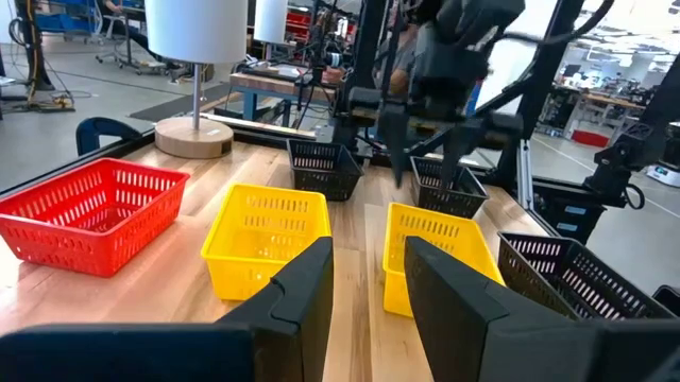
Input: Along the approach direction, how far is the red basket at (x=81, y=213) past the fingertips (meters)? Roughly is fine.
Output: 0.25
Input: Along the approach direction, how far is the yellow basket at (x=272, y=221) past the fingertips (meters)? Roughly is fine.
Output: 0.29
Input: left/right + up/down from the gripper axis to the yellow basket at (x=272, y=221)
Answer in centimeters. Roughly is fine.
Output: left: 10; down: 12
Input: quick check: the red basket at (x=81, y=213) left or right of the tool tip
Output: left
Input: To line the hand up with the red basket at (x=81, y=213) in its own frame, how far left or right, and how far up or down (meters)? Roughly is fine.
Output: left: 0.30; down: 0.09
